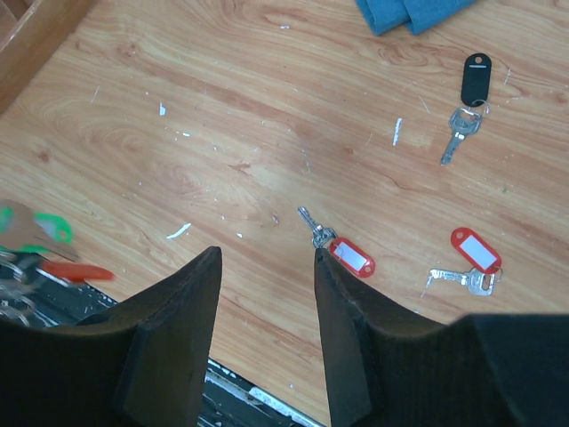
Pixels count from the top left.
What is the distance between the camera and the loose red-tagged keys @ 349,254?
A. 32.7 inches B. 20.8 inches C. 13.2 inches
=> C
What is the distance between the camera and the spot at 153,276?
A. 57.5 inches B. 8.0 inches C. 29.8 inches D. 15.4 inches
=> D
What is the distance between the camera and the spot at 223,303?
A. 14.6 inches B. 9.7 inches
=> A
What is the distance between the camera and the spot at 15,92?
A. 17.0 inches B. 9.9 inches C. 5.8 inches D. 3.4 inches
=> A
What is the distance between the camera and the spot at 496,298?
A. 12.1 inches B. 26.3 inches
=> A
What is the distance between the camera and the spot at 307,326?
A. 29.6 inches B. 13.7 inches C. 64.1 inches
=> B
